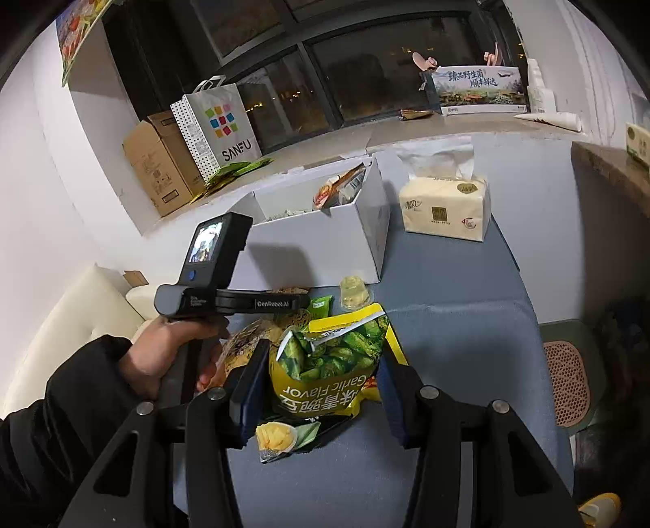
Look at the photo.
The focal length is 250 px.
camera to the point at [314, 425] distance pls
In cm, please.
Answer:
Around 16.8 cm
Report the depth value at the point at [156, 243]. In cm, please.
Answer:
Around 80.4 cm
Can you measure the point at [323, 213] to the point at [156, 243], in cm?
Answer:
Around 82.7 cm
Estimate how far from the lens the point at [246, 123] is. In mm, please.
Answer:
Around 905 mm
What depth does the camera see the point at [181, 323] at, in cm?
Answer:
Around 18.8 cm
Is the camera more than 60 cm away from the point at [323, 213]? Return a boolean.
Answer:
False
